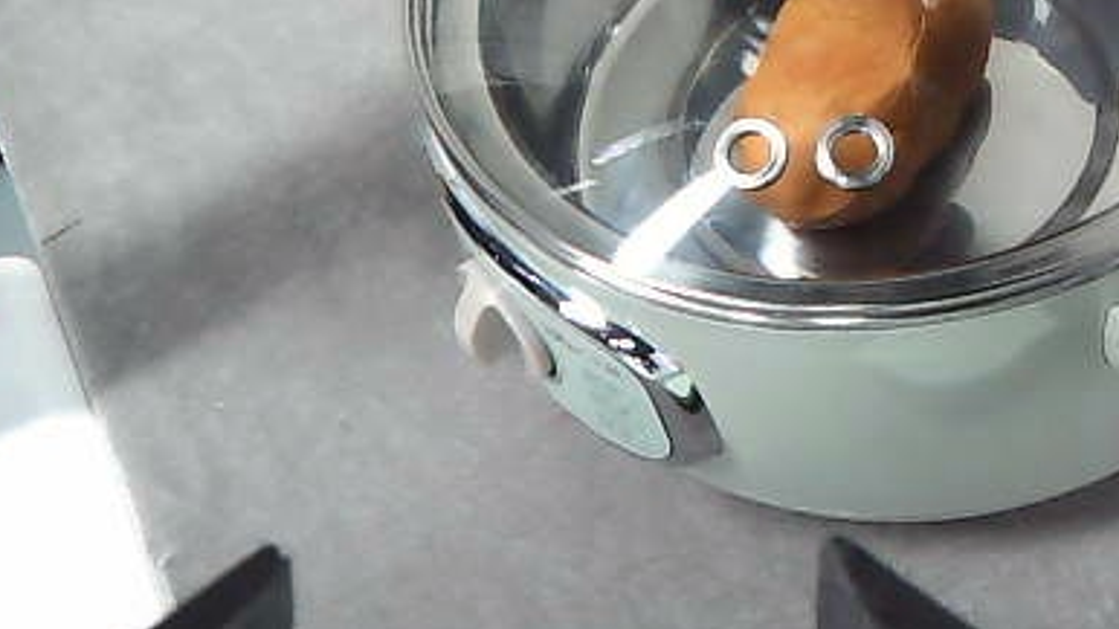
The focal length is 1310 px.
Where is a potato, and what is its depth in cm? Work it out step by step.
Pixel: (882, 30)
Endpoints: (773, 35), (957, 127)
Span in the image = sqrt((957 - 773)^2 + (127 - 35)^2) = 206 px
Actual span ≈ 5.8 cm
Depth = focal length * actual span / span in the image = 1310 * 5.8 / 206 = 36.9 cm
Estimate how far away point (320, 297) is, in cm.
48.6
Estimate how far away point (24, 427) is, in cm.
49.1
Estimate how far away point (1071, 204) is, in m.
0.376
